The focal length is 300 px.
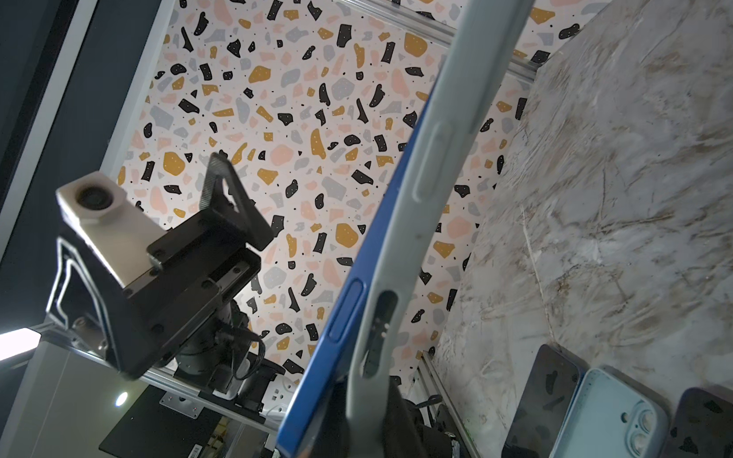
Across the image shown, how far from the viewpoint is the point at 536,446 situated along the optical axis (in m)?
0.319

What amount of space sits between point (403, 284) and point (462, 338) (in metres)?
0.581

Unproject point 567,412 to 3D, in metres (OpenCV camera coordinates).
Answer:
(0.197, 0.168, 0.294)

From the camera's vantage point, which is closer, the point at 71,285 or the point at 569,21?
the point at 71,285

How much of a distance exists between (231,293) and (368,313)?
0.671 ft

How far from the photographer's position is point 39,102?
156.8cm

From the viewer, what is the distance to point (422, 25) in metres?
0.755

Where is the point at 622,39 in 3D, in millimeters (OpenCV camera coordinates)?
(380, -264, 441)

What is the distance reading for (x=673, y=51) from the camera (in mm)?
341

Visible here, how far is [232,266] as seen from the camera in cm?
25.4

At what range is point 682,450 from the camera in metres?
0.205

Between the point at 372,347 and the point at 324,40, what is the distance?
877 mm

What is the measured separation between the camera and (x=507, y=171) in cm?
67.7

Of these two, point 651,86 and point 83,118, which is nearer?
point 651,86

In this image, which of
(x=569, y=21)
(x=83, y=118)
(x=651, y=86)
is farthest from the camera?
(x=83, y=118)

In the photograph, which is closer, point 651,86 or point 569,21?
point 651,86

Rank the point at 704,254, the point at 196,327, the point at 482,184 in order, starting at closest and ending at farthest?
the point at 196,327 → the point at 704,254 → the point at 482,184

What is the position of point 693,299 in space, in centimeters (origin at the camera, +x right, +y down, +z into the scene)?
(25.7, 5.1, 23.5)

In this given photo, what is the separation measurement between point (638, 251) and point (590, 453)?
7.15 inches

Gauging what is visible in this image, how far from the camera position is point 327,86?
0.793 meters

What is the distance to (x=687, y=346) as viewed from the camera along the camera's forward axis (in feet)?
0.748

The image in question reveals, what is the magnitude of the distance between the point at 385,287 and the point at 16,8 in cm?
278.4

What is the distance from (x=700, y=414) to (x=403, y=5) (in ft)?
2.790
